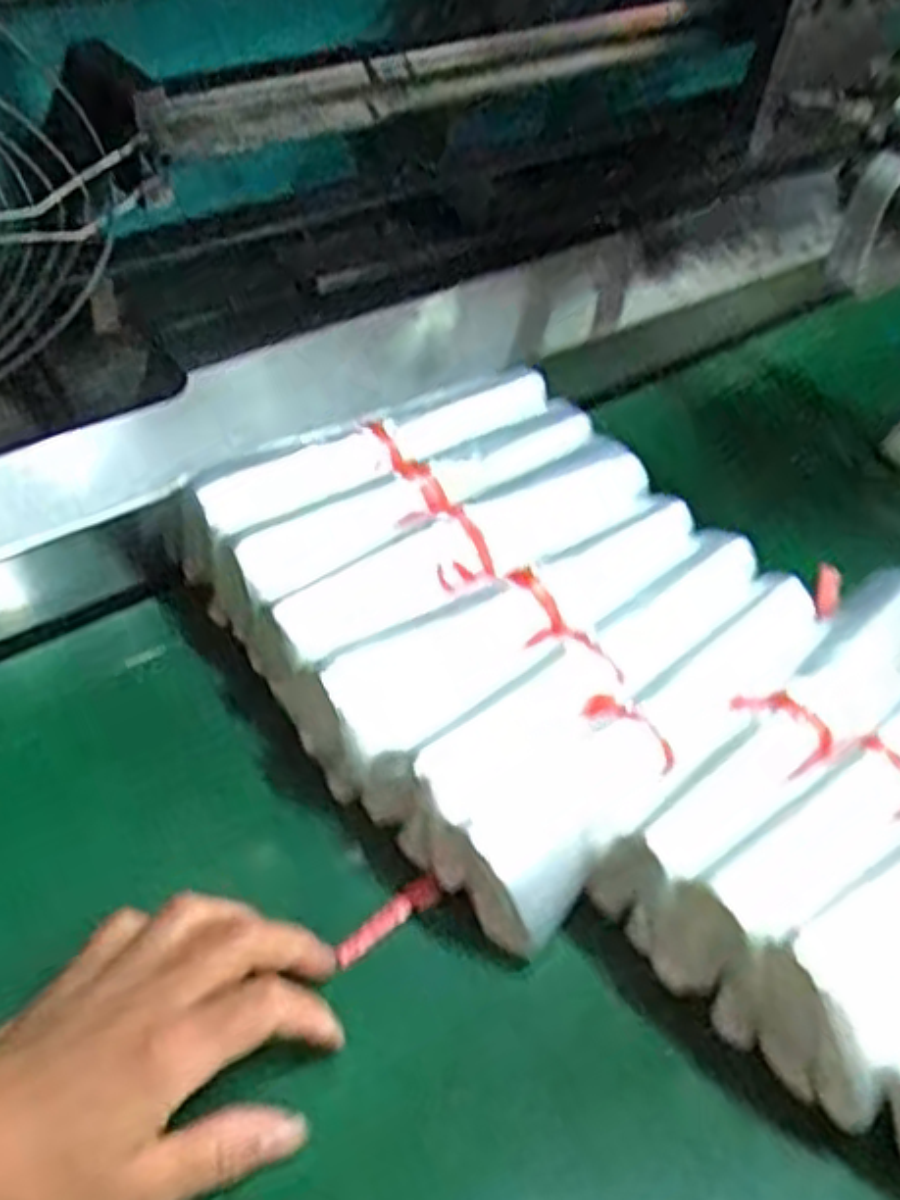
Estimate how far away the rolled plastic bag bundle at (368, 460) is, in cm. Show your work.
Edge pixels: (179, 560), (539, 373)
True size ≈ 20.2 cm
Size in pixels = sqrt((539 - 179)^2 + (560 - 373)^2) = 406 px
Focal length ≈ 1160 px
Depth = focal length * true size / size in pixels = 1160 * 20.2 / 406 = 57.7 cm
